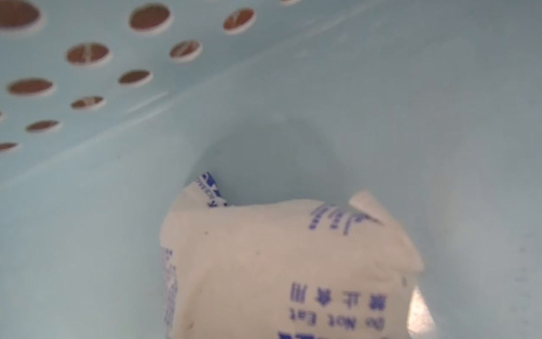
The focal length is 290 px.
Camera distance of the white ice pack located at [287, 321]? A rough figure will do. 60mm
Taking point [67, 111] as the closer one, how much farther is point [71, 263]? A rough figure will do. 23mm
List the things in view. A white packet with blue printing and a light blue plastic container with holes in its side.
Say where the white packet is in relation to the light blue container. Inside the container
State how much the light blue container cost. Can't tell its price from the photo
